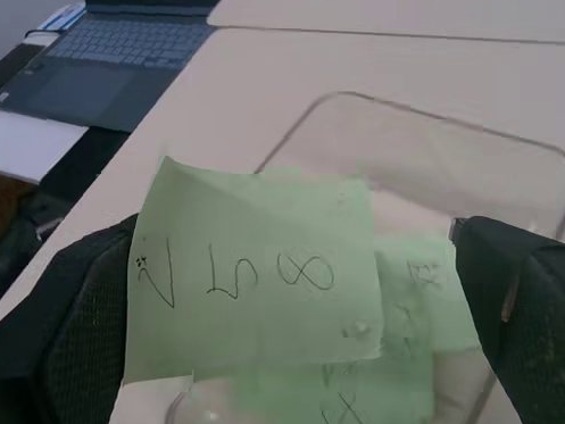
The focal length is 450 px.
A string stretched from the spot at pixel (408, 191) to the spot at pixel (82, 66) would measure 59.9 cm.
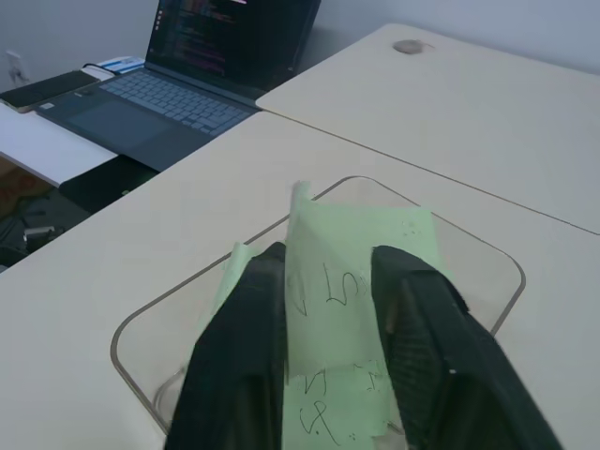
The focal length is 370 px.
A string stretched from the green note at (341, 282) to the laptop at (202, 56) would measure 75.6 cm.
